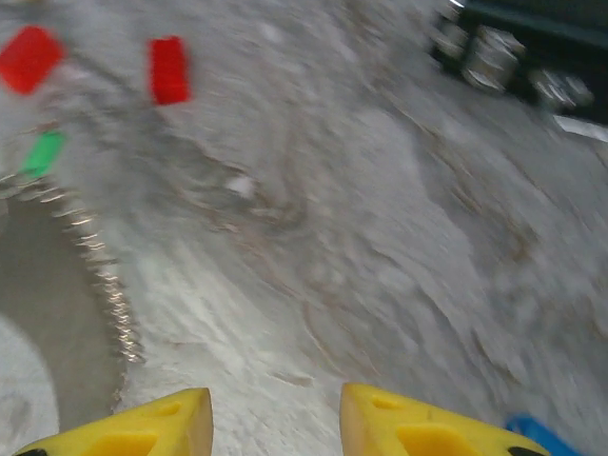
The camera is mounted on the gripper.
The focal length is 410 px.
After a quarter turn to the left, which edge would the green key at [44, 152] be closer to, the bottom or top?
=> bottom
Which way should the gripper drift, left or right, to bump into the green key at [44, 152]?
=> left
